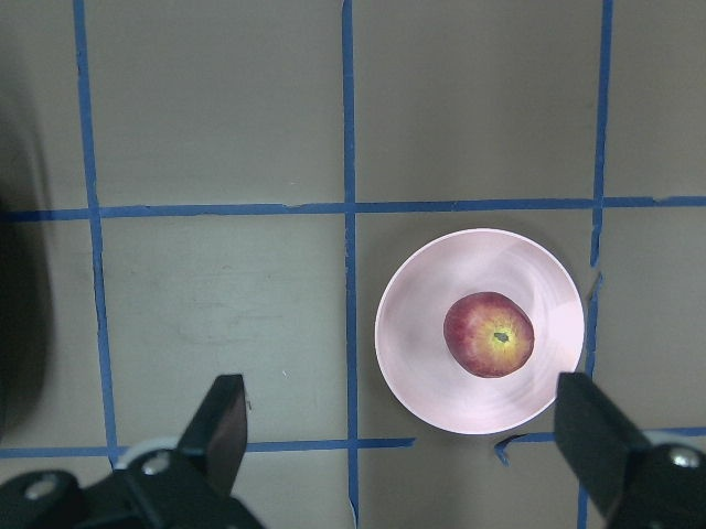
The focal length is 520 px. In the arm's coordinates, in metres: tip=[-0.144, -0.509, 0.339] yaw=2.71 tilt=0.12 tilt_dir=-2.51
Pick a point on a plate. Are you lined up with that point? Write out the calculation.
Plate: at (483, 259)
Spot straight below the gripper: (362, 267)
Gap right in the picture ≈ 0.116 m
Gap up in the picture ≈ 0.006 m
Picture right, in the arm's axes = (cos(yaw), sin(yaw)) = (cos(2.71), sin(2.71)) = (-0.908, 0.418)
Picture up, in the arm's axes = (-sin(yaw), cos(yaw)) = (-0.418, -0.908)
Move = gap right × picture right + gap up × picture up = 0.116 × (-0.908, 0.418) + 0.006 × (-0.418, -0.908) = (-0.108, 0.043) m
Target = tip + move = (-0.144, -0.509) + (-0.108, 0.043) = (-0.252, -0.466) m
Length of the move = √((-0.108)² + 0.043²) = 0.116 m
Lined up (within 0.02 m)? 0.116 ≥ 0.02, so no
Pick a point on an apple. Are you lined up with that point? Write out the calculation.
Apple: at (489, 333)
Spot straight below the gripper: (362, 267)
Gap right in the picture ≈ 0.103 m
Gap up in the picture ≈ -0.049 m
Picture right, in the arm's axes = (cos(yaw), sin(yaw)) = (cos(2.71), sin(2.71)) = (-0.908, 0.418)
Picture up, in the arm's axes = (-sin(yaw), cos(yaw)) = (-0.418, -0.908)
Move = gap right × picture right + gap up × picture up = 0.103 × (-0.908, 0.418) + (-0.049) × (-0.418, -0.908) = (-0.073, 0.088) m
Target = tip + move = (-0.144, -0.509) + (-0.073, 0.088) = (-0.217, -0.421) m
Length of the move = √((-0.073)² + 0.088²) = 0.114 m
Lined up (within 0.02 m)? 0.114 ≥ 0.02, so no
